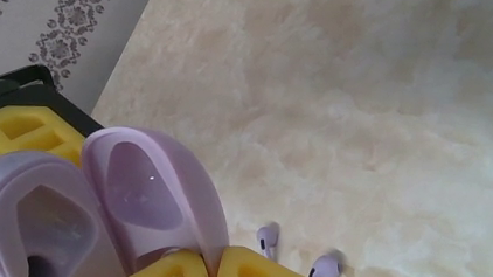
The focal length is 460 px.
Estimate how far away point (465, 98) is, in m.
0.28
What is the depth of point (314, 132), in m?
0.36
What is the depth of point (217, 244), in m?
0.09
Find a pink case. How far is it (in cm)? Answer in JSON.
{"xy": [42, 232], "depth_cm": 8.3}
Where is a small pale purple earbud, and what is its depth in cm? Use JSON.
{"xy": [327, 267], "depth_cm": 29.3}
